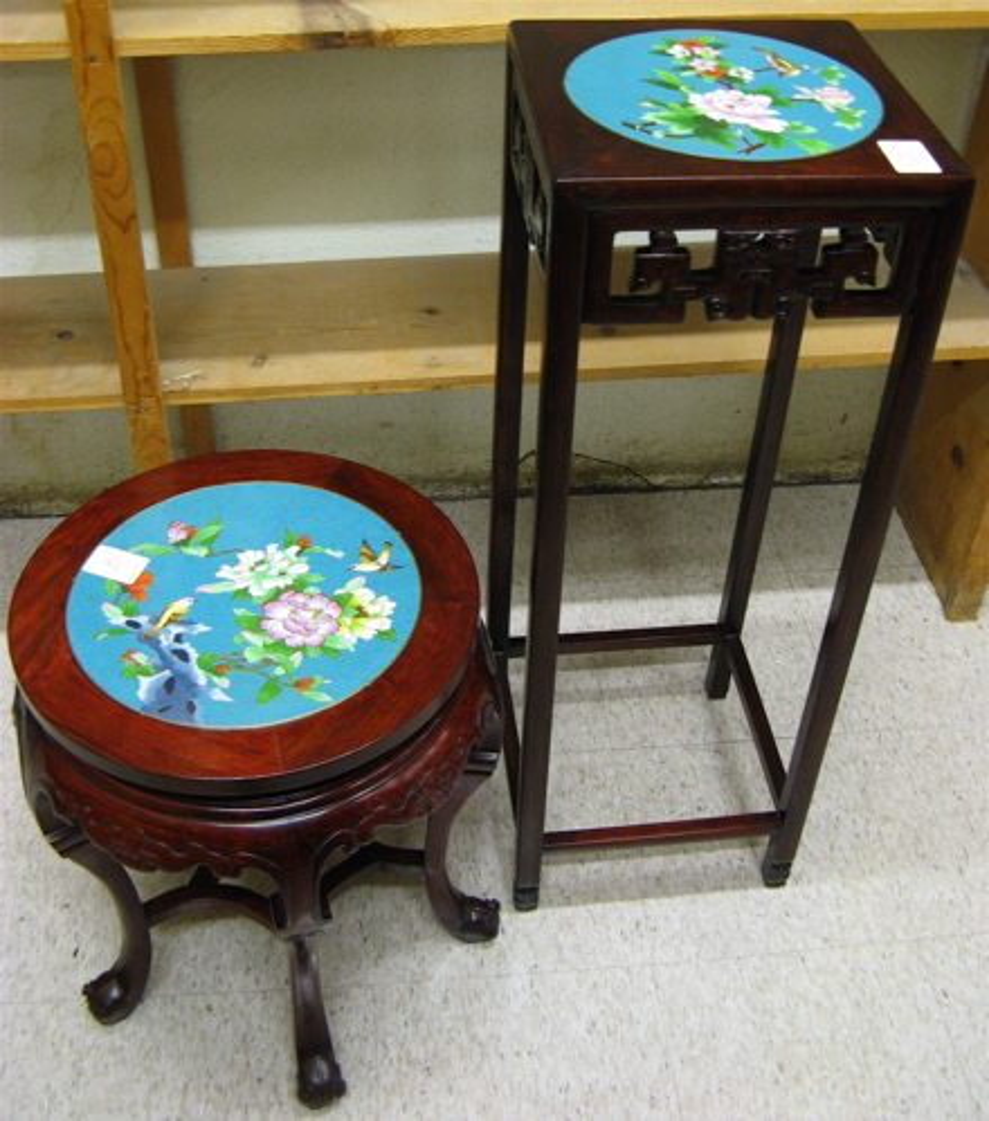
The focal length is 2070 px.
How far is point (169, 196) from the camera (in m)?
2.233
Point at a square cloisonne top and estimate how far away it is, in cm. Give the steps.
Location: (722, 111)
Endpoints: (515, 88), (947, 142)
Size in pixels = √((947 − 515)² + (142 − 88)²) = 435 px
Actual size ≈ 35.4 cm
Distance from the camera = focal length × actual size ÷ size in pixels = 2070 × 35.4 ÷ 435 = 168.5 cm
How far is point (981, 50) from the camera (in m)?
2.245
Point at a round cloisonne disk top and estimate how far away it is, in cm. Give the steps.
Location: (243, 605)
Endpoints: (68, 627), (419, 582)
Size in pixels = √((419 − 68)² + (627 − 582)²) = 354 px
Actual size ≈ 30.3 cm
Distance from the camera = focal length × actual size ÷ size in pixels = 2070 × 30.3 ÷ 354 = 177.2 cm
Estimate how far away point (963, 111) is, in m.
2.294
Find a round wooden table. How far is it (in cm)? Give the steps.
Location: (252, 704)
Endpoints: (243, 452), (306, 1104)
Size in pixels = √((306 − 243)² + (1104 − 452)²) = 655 px
Actual size ≈ 55.2 cm
Distance from the camera = focal length × actual size ÷ size in pixels = 2070 × 55.2 ÷ 655 = 174.4 cm
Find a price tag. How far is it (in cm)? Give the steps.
Location: (115, 564)
Endpoints: (86, 562), (144, 567)
Size in pixels = √((144 − 86)² + (567 − 562)²) = 58 px
Actual size ≈ 5.1 cm
Distance from the camera = focal length × actual size ÷ size in pixels = 2070 × 5.1 ÷ 58 = 182.0 cm
